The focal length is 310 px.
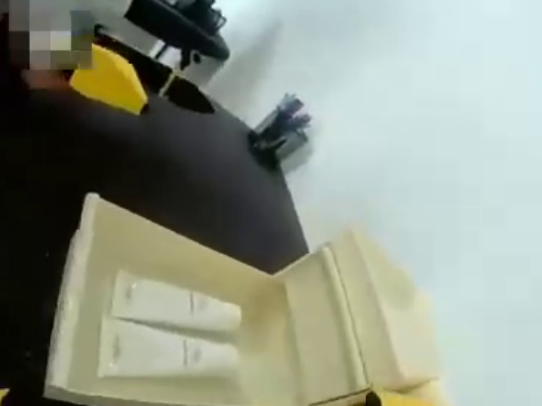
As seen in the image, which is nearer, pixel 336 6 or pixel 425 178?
pixel 425 178

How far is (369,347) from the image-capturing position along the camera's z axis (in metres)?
0.209

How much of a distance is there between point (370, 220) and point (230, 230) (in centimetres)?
24.5

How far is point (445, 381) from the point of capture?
0.310m

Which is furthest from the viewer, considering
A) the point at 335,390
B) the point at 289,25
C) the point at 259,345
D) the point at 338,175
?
the point at 289,25

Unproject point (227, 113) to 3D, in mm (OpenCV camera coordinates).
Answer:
(-88, -199, 671)

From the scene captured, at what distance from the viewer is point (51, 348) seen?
0.138 meters

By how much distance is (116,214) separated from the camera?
0.647ft

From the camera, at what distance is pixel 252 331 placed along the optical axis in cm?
29.0

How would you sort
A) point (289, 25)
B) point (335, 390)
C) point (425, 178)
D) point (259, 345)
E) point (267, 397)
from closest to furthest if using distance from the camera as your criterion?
point (335, 390) < point (267, 397) < point (259, 345) < point (425, 178) < point (289, 25)

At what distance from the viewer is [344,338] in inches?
8.91

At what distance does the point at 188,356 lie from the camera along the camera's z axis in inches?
8.15

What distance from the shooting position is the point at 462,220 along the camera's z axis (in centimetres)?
39.6

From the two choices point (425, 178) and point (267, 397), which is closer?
point (267, 397)

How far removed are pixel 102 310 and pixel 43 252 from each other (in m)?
0.062

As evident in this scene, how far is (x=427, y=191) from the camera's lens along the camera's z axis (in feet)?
1.494

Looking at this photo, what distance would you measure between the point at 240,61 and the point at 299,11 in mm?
310

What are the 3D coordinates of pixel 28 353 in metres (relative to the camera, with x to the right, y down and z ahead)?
(-0.143, 0.088, 0.131)

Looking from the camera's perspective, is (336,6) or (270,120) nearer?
(270,120)

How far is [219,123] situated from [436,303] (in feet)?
1.581

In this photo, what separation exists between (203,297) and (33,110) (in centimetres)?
25.6

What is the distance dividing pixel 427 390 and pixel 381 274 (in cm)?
15.0

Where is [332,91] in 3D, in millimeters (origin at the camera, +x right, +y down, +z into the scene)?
(155, -265, 707)
